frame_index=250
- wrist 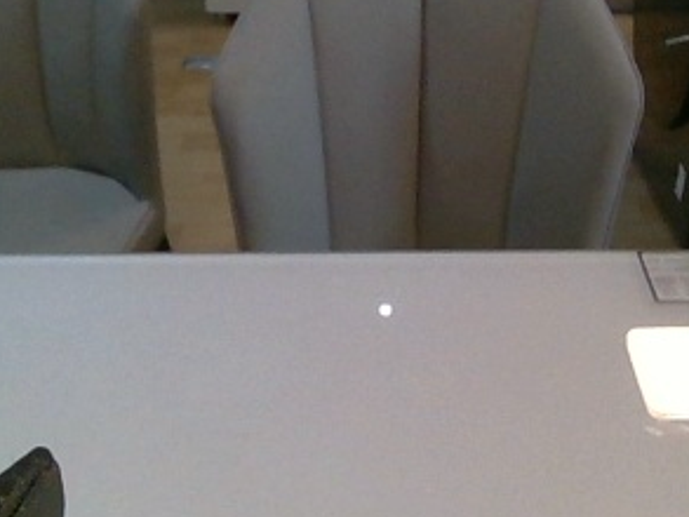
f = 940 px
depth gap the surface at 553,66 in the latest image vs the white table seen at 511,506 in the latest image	17.7 in
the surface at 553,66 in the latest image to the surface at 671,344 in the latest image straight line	16.5 in
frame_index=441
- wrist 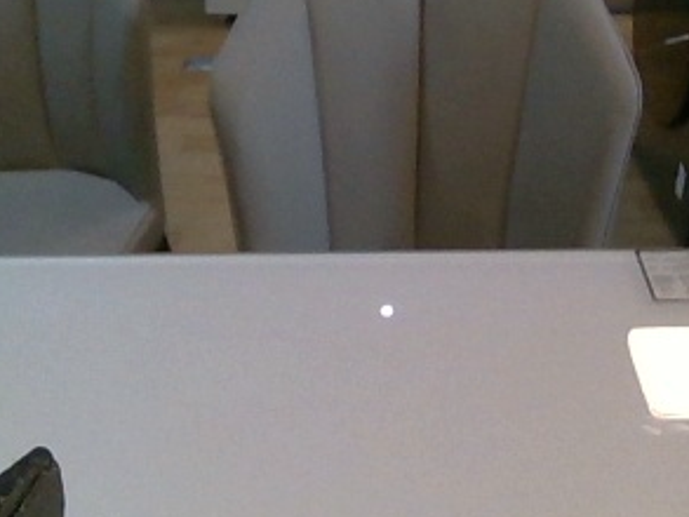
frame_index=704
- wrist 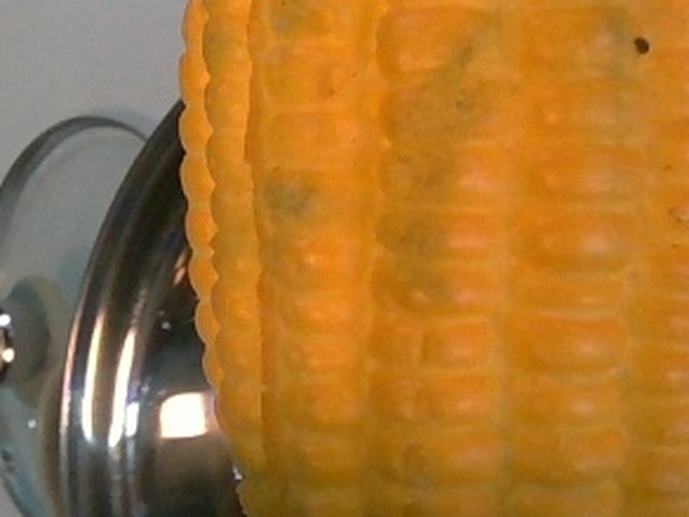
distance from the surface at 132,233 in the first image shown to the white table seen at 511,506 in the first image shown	37.4 in
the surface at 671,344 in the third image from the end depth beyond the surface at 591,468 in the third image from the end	4.1 in
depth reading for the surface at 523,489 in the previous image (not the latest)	22.5 in
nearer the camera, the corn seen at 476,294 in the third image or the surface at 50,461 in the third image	the corn seen at 476,294 in the third image
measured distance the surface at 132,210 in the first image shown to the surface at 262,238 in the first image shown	17.9 in
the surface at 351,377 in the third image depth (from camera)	2.7 in
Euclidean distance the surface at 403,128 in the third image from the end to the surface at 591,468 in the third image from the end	22.4 in
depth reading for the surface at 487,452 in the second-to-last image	23.7 in
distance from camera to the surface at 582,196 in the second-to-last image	41.0 in
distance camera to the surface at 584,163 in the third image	2.5 in
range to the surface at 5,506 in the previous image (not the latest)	3.5 in
